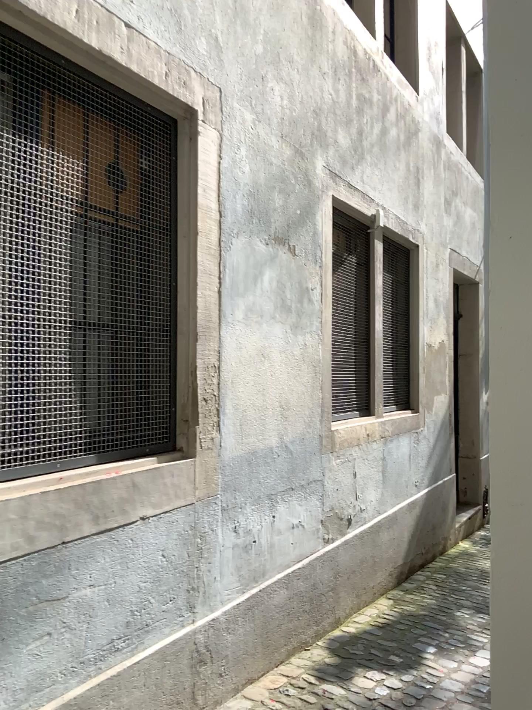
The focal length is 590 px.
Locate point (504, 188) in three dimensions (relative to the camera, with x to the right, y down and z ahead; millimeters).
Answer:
(498, -345, 1242)

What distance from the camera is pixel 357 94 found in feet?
11.8

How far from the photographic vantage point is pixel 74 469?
1.83 meters

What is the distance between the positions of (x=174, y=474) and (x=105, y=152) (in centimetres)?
116

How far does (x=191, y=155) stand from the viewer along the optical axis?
2.21 m

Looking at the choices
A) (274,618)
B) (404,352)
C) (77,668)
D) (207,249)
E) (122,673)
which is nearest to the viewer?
(77,668)

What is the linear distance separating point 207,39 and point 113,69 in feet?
1.92

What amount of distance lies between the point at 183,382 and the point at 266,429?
58 centimetres

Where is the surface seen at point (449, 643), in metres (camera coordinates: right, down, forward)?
(0.92, 1.47, 3.00)

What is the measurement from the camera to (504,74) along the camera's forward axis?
124 centimetres

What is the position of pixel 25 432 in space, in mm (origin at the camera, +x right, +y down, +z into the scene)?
(-700, 230, 1710)

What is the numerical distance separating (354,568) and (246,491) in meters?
1.30

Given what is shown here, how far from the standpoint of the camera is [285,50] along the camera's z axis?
9.22ft

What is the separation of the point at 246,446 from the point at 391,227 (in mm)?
2241

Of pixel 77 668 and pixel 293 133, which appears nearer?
pixel 77 668

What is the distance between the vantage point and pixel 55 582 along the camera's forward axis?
1640mm

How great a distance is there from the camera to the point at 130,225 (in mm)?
2104

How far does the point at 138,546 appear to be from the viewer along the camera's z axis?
1918 mm

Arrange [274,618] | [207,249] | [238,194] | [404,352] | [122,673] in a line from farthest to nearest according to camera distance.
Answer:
[404,352] > [274,618] > [238,194] > [207,249] > [122,673]

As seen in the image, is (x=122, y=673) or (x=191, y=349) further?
(x=191, y=349)

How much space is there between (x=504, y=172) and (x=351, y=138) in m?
2.43

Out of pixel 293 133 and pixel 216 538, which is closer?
pixel 216 538

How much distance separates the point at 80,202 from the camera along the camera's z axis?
6.43 ft
